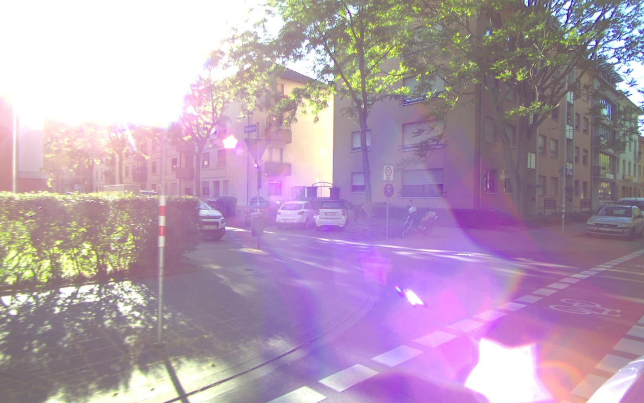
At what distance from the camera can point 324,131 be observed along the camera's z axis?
126ft

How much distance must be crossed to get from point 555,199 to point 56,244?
2941 centimetres

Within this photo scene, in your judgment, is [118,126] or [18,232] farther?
[118,126]

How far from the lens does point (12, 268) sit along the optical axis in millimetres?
5397

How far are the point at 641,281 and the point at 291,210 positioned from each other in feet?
47.7

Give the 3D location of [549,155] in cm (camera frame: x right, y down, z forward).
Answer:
(1687, -330, 3030)

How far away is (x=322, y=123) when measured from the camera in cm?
3825

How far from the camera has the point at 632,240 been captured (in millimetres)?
16015

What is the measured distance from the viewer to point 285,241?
1361cm

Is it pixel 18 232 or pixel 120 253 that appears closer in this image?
pixel 18 232

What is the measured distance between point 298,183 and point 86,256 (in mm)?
30354

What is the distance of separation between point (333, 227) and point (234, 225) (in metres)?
5.68

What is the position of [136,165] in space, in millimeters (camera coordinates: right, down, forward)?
(-26166, -4919, 53488)

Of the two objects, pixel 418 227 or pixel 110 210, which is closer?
pixel 110 210

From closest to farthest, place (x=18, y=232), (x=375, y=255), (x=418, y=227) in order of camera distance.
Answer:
(x=18, y=232)
(x=375, y=255)
(x=418, y=227)

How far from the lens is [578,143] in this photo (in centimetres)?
3436

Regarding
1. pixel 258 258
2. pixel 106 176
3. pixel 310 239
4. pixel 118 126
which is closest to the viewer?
pixel 258 258

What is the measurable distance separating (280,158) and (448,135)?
1603cm

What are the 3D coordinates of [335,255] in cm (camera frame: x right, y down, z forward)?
(32, 133, 1014)

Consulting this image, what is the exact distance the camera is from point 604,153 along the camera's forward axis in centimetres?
4226

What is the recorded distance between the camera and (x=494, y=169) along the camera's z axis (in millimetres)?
24574

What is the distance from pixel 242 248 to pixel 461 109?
1752 cm

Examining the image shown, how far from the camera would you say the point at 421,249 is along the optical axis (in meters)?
12.2
